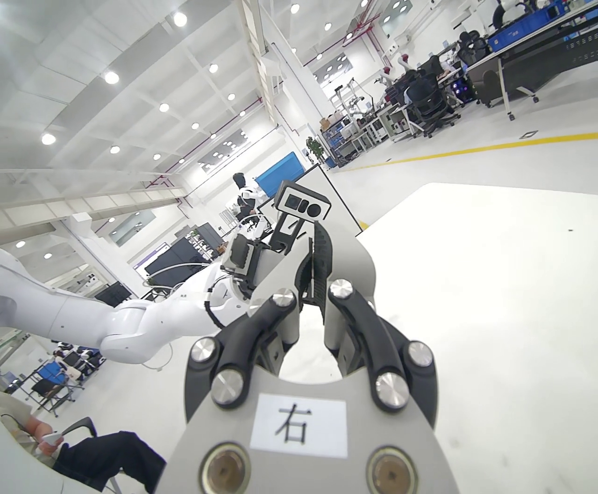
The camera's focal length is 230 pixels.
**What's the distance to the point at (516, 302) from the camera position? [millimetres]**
Its depth is about 243 millimetres.

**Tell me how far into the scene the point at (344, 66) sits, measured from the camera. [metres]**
Roughly 6.175 metres.

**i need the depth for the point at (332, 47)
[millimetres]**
The camera is 6056 millimetres from the point at (332, 47).

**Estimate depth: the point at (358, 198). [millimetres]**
The point at (358, 198) sits about 3619 millimetres away.

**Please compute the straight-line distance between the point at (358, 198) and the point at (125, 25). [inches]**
Straight line: 157.6 inches.

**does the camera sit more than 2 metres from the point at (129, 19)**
Yes.

